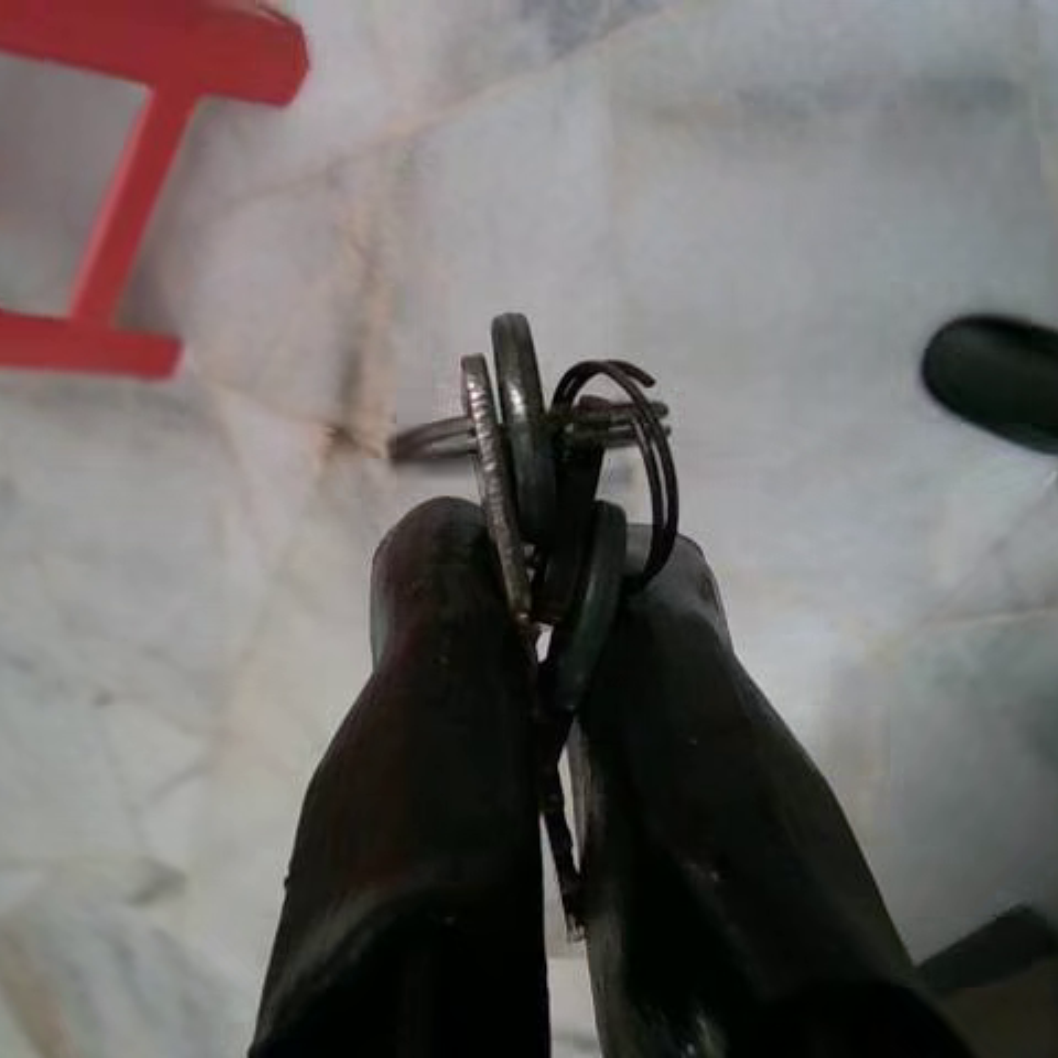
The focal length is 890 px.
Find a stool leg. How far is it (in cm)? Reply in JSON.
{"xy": [150, 148], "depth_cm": 65.4}
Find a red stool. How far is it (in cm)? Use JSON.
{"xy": [190, 49], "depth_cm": 61.5}
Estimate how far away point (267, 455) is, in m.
0.83
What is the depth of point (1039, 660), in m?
0.60
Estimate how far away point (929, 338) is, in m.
0.58
